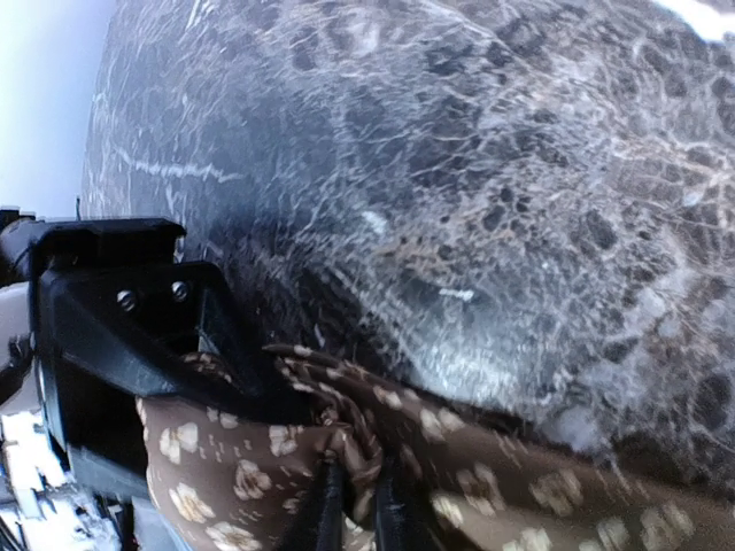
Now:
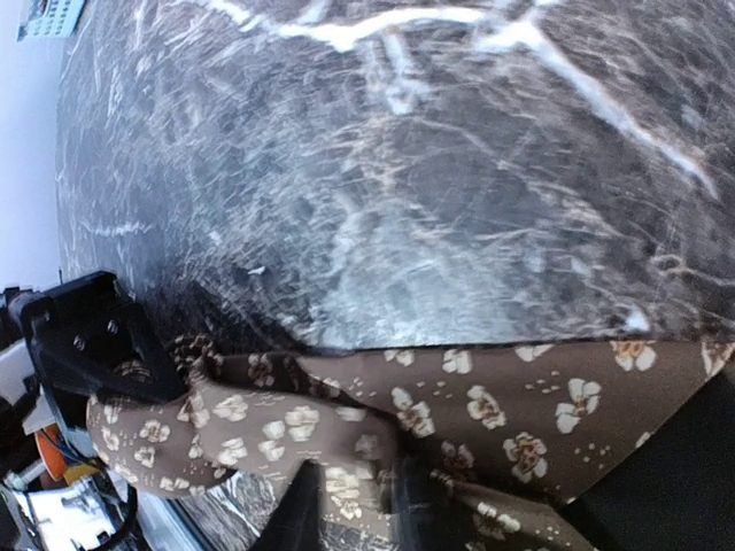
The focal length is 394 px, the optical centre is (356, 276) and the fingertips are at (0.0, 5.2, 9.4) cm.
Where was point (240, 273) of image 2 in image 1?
[419, 287]
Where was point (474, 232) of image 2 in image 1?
out of view
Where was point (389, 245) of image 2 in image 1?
[728, 328]
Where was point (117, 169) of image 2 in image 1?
[190, 93]
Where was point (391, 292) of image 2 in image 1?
[705, 387]
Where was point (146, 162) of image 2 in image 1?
[246, 89]
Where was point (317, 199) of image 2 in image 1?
[628, 227]
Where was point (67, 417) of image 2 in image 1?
[71, 420]
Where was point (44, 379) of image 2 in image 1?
[47, 344]
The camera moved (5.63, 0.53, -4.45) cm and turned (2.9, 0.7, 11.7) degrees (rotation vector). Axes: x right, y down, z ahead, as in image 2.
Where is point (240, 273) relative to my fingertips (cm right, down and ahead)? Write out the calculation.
In image 1: (419, 287)
Lens distortion: small
Without the rotation = (419, 287) rotated by (-2.9, -0.7, -11.7) degrees = (417, 294)
Disparity in x = 417 - 240 = 177 px
Pixels from centre = 417 - 356 = 61 px
Depth = (focal length * move right - pixels from centre * move ahead) / disparity = (394 * 5.63 - 61 * (-4.45)) / 177 = (2218.22 - (-271.45)) / 177 = 2489.67 / 177 = 14.1 cm
Right of the camera = (x - centre x) * depth / focal length = (240 - 356) * 14.1 / 394 = -4.2 cm
Down from the camera = (y - centre y) * depth / focal length = (273 - 276) * 14.1 / 394 = -0.1 cm
From the fingertips = (right, down, depth) - fingertips = (-4.2, -0.1, 14.1) - (0.0, 5.2, 9.4) = (-4.2, -5.3, 4.7) cm
Would the fingertips close on that exact spot? no
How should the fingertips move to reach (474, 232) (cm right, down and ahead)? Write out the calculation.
In image 1: out of view, so can't triangulate
Depth by eye ≈ 7.6 cm
Right of the camera = (x - centre x) * depth / focal length = (474 - 356) * 7.6 / 394 = 2.3 cm
Down from the camera = (y - centre y) * depth / focal length = (232 - 276) * 7.6 / 394 = -0.8 cm
From the fingertips = (right, down, depth) - fingertips = (2.3, -0.8, 7.6) - (0.0, 5.2, 9.4) = (2.3, -6.0, -1.8) cm
Would the fingertips close on that exact spot? no
